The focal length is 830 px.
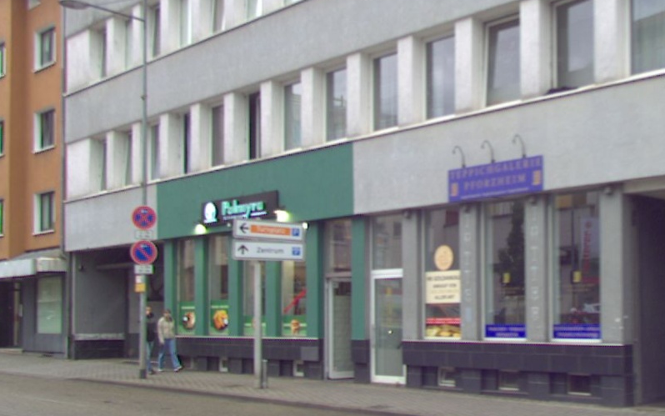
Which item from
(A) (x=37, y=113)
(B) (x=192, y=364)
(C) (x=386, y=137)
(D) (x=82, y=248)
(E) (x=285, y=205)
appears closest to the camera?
(C) (x=386, y=137)

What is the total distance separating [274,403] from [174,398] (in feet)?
9.20

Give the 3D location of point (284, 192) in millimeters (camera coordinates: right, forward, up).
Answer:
(-1006, 19056, 322)

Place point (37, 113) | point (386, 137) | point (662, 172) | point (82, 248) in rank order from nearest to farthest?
point (662, 172) < point (386, 137) < point (82, 248) < point (37, 113)

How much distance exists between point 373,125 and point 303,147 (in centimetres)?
191

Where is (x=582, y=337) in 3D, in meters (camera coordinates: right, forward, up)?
(4.28, 13.67, -2.13)

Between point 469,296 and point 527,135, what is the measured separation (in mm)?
3123

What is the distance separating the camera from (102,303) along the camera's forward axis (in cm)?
2864

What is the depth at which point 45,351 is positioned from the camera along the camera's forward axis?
96.4ft

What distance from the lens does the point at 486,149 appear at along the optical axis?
49.9 ft

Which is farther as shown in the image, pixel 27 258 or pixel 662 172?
pixel 27 258

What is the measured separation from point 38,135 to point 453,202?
19.8 meters

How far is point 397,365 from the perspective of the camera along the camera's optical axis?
60.1 feet

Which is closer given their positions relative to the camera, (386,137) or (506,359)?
(506,359)

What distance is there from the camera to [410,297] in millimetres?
16574

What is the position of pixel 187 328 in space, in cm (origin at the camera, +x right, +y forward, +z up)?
(-386, 2305, -320)

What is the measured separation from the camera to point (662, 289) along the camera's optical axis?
13696 mm

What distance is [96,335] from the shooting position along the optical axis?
28.4 m

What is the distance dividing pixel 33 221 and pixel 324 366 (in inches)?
621

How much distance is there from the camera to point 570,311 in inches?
602

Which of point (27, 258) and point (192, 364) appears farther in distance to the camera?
point (27, 258)

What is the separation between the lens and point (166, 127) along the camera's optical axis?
24067mm

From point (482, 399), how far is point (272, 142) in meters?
8.44
